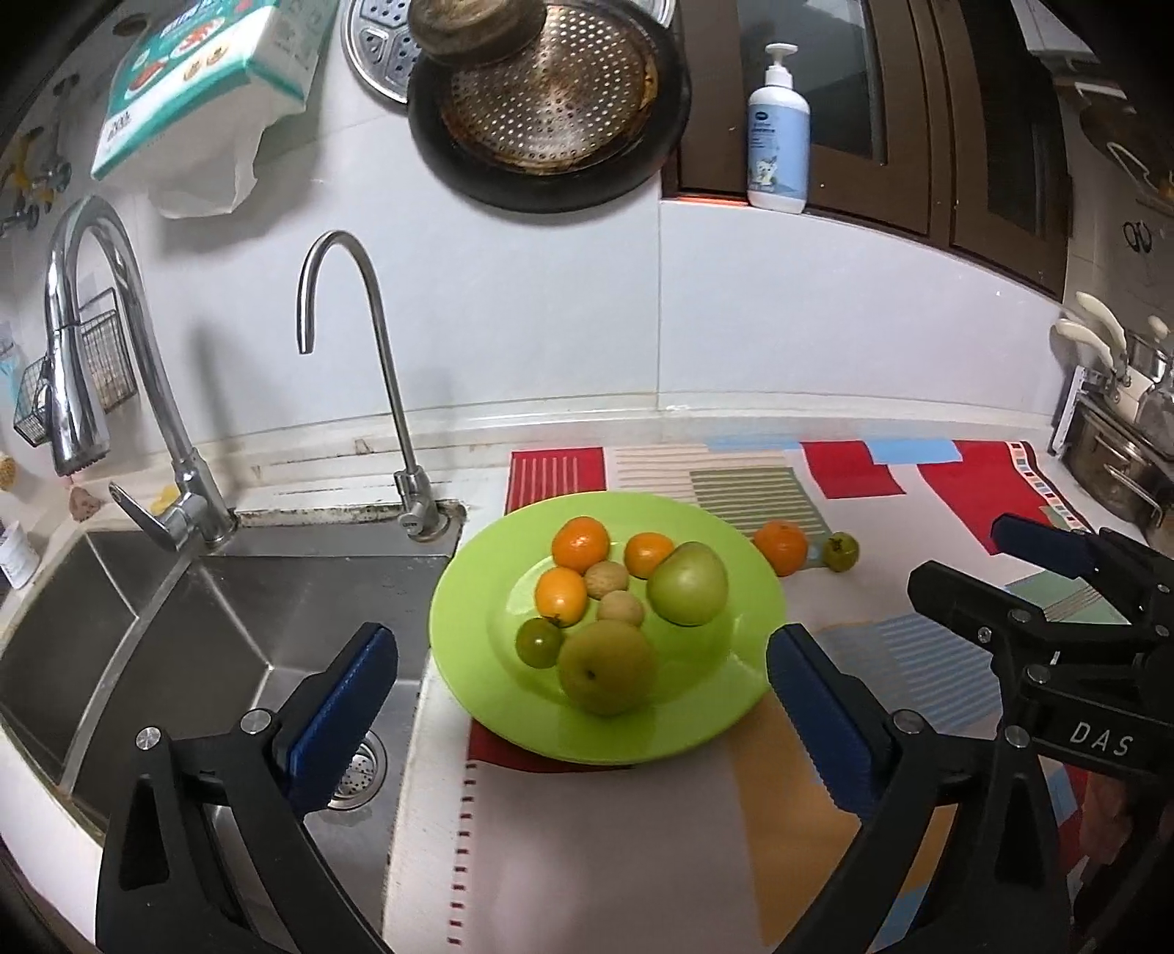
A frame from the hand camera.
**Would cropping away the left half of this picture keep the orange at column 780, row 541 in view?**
yes

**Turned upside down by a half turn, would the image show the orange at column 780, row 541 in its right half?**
no

